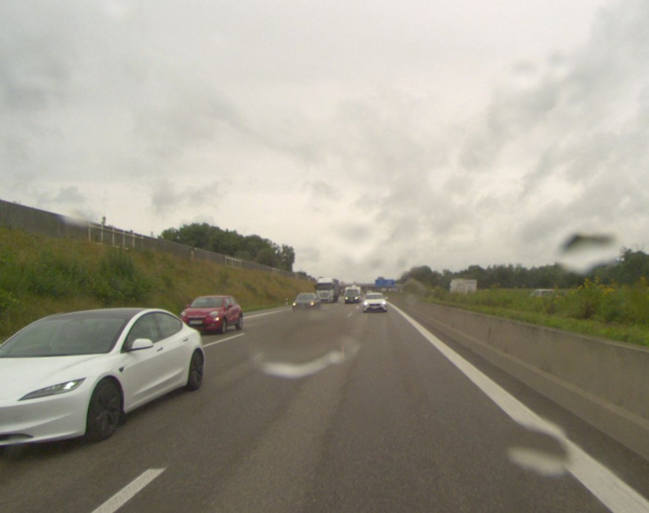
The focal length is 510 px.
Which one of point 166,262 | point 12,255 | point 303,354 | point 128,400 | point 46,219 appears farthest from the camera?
point 166,262

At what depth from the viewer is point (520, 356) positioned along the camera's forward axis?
8308 millimetres

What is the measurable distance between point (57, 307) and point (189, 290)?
2267 cm

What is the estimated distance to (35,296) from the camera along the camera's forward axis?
28.2 m

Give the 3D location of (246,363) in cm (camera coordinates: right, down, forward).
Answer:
(-184, 263, 1256)

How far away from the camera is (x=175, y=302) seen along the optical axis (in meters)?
43.3

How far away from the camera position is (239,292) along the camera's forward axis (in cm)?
6712

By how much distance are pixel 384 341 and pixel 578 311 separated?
7348mm

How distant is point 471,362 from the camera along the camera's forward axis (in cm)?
1090

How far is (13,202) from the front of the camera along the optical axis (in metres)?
38.3

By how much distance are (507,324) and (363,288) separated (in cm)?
6925

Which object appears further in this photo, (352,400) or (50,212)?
(50,212)

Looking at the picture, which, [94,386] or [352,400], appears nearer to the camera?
[94,386]

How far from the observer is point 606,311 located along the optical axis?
9.16m

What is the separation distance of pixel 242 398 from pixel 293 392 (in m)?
0.88

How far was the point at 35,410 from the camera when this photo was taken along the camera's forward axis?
5210 millimetres

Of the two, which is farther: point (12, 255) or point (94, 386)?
point (12, 255)

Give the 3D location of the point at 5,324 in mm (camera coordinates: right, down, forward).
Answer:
(-13850, 3104, 23949)

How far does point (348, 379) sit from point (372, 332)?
10.4 meters

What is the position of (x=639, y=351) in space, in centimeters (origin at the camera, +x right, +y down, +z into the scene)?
(368, 110, 554)

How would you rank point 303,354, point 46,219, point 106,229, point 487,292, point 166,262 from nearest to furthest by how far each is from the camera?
point 303,354 < point 487,292 < point 46,219 < point 106,229 < point 166,262

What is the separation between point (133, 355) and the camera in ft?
23.3

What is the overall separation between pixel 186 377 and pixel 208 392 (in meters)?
0.93
